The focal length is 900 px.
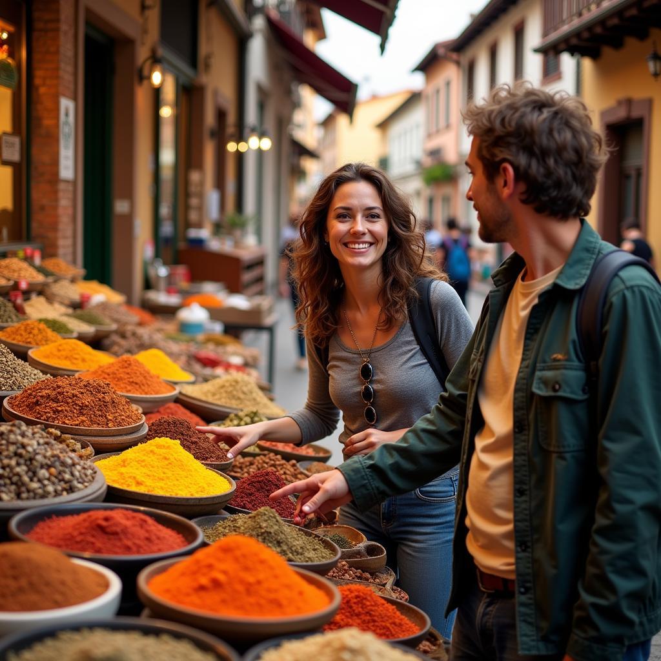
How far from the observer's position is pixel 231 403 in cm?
478

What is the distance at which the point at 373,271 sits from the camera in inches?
138

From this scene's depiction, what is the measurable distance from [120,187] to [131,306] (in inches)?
65.2

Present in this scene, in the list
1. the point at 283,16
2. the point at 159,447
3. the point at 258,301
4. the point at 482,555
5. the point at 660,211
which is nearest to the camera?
the point at 482,555

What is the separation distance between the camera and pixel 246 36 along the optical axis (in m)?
17.0

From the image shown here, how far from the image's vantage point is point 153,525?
2297 mm

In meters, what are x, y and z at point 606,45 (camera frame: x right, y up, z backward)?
(4.84, 5.00, -15.87)

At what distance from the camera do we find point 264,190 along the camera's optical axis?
2220 cm

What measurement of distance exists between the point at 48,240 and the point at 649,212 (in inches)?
406

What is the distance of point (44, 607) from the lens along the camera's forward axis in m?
1.75

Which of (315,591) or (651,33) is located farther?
(651,33)

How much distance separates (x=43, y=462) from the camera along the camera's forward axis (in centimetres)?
240

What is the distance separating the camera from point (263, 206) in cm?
2197

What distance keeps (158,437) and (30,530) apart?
94 cm

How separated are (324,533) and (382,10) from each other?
8610 millimetres

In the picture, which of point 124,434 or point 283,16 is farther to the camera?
point 283,16

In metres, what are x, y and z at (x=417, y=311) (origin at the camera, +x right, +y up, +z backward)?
(0.33, 0.07, -3.41)

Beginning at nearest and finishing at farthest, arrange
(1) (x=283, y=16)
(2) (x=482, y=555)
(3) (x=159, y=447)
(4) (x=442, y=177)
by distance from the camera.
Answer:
(2) (x=482, y=555)
(3) (x=159, y=447)
(1) (x=283, y=16)
(4) (x=442, y=177)

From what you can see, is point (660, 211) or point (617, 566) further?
point (660, 211)

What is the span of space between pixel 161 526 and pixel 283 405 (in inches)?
280

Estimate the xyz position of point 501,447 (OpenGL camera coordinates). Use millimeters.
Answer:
(426, -290, -2248)

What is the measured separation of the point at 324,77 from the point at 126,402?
16545 mm

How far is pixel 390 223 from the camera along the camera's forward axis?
3.53 metres
